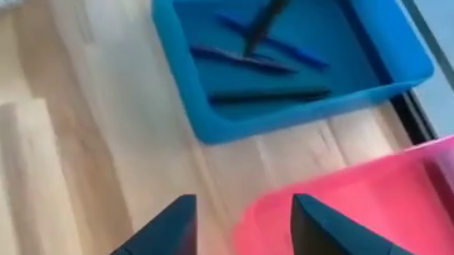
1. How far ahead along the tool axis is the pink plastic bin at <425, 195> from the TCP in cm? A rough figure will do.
29
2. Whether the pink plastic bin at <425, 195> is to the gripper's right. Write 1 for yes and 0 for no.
1
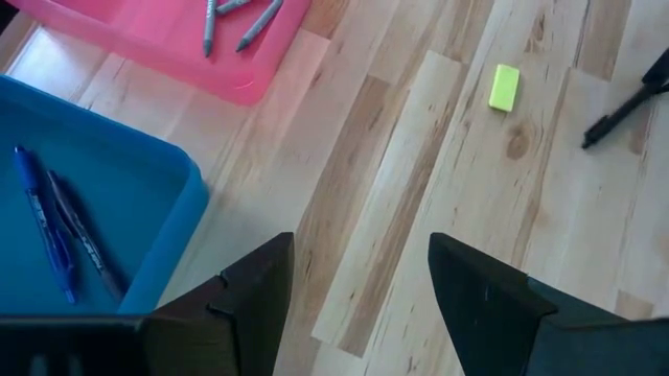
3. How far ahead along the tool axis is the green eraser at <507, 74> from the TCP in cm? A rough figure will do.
24
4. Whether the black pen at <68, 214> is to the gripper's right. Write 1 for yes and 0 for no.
0
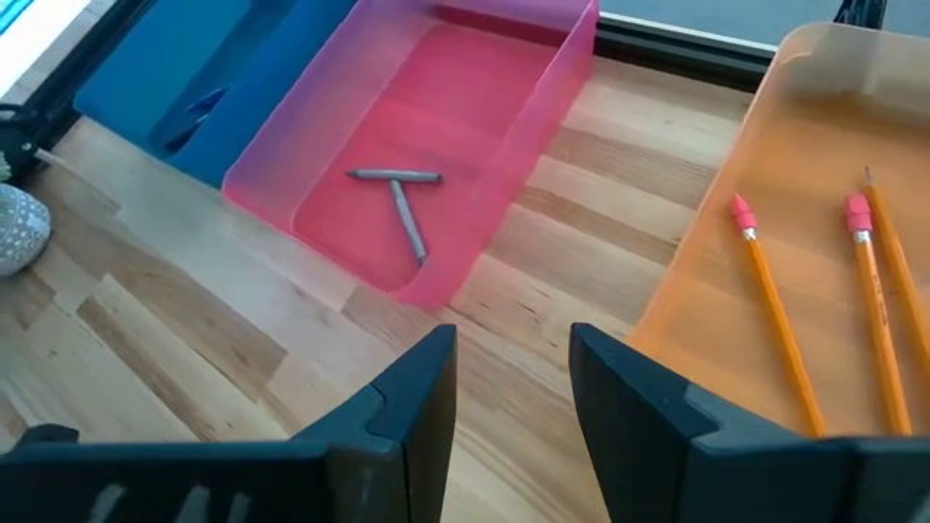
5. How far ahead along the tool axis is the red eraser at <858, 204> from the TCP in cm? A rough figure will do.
17
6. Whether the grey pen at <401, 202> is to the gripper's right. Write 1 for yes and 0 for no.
0
